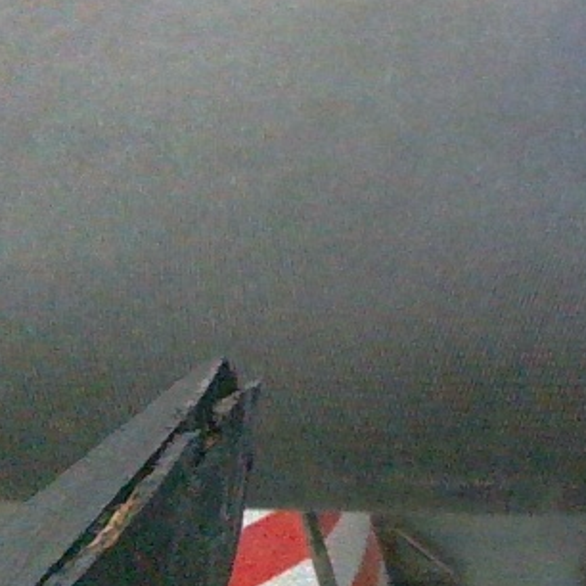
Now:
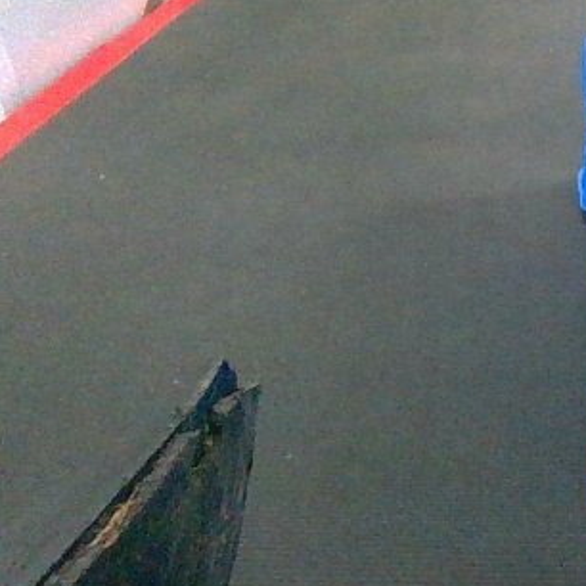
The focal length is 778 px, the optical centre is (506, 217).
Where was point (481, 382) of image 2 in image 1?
[479, 124]
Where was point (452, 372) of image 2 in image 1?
[444, 116]
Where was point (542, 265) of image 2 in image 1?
[551, 41]
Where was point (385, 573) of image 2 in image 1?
[352, 278]
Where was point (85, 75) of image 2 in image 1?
out of view
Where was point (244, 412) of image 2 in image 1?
on the gripper
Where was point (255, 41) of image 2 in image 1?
out of view
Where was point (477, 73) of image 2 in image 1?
out of view
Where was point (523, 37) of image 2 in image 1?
out of view
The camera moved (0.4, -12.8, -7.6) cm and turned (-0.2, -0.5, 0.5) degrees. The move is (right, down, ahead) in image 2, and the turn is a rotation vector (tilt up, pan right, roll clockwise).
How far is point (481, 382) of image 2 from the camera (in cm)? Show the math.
Same point in image 1: (479, 124)
Lens distortion: small
Without the rotation = (479, 124) rotated by (0.2, 0.5, -0.5) degrees = (485, 121)
Parallax in y = 121 − 382 = -261 px
Pixels from centre = 121 − 217 = -96 px
Depth = (focal length × move down − pixels from centre × move ahead) / parallax = (778 × (-12.8) − (-96) × (-7.6)) / (-261) = (-9958.4 − 729.6) / (-261) = -10688 / (-261) = 41.0 cm
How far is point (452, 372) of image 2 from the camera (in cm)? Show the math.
Same point in image 1: (444, 116)
Lens distortion: small
Without the rotation = (444, 116) rotated by (0.2, 0.5, -0.5) degrees = (450, 114)
Parallax in y = 114 − 372 = -258 px
Pixels from centre = 114 − 217 = -103 px
Depth = (focal length × move down − pixels from centre × move ahead) / parallax = (778 × (-12.8) − (-103) × (-7.6)) / (-258) = (-9958.4 − 782.8) / (-258) = -10741.2 / (-258) = 41.6 cm
